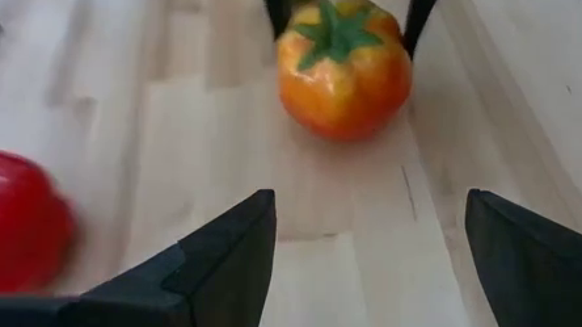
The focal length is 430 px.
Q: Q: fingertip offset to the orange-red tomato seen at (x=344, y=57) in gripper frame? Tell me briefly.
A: The fingertips need to go 0.5 centimetres left, 1.7 centimetres up and 12.1 centimetres forward.
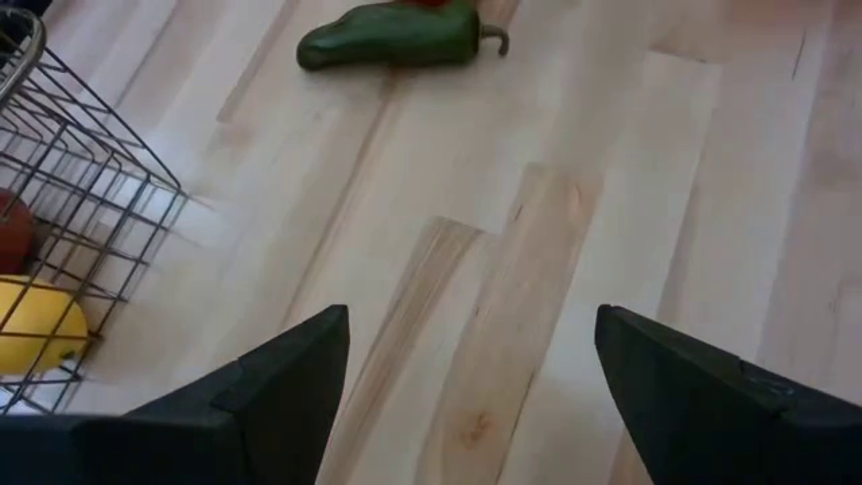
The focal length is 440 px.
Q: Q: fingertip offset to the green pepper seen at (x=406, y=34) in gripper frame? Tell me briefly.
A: The fingertips need to go 2.8 centimetres left, 8.6 centimetres up and 19.4 centimetres forward.
